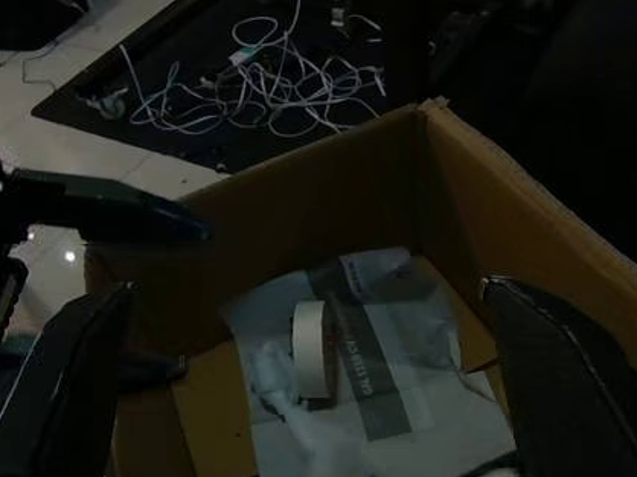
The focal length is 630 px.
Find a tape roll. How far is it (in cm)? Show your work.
Location: (313, 340)
Opposite edges: (313, 302), (313, 398)
Size in pixels = 398 - 302 = 96 px
Physical size ≈ 7.4 cm
Depth = focal length * physical size / size in pixels = 630 * 7.4 / 96 = 48.6 cm
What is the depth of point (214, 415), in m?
0.54
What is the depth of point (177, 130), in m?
1.60
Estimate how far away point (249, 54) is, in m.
1.76
